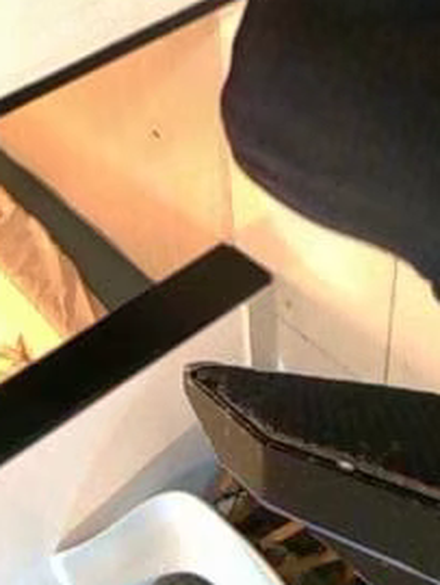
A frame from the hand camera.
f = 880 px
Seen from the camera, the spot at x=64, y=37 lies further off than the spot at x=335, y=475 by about 101.1 cm.
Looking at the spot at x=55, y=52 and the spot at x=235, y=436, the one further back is the spot at x=55, y=52.
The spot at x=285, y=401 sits 9.6 cm from the camera.
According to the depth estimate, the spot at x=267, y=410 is 9.4 cm from the camera.
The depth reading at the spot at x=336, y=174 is 12.7 cm.
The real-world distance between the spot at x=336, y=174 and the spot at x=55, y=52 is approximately 104.0 cm.
